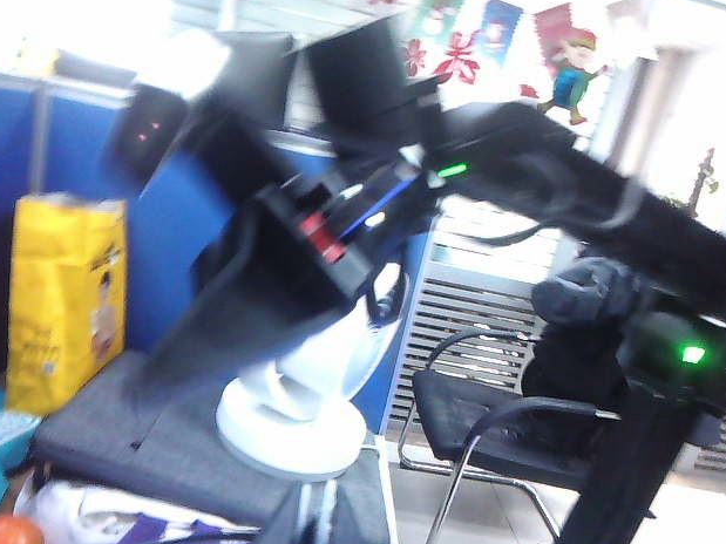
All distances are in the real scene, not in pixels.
Please compute the straight-line distance between the point at [351, 484] and the point at [536, 140]. Answer: 53.5 cm.
Given the point at [87, 371] and the point at [536, 140], return the one farther from the camera. Answer: The point at [87, 371].
Kindly provide the distance between the point at [87, 371] and the point at [419, 31]. Answer: 162.5 cm.
i need the depth for the point at [562, 303] Answer: 156.9 cm.
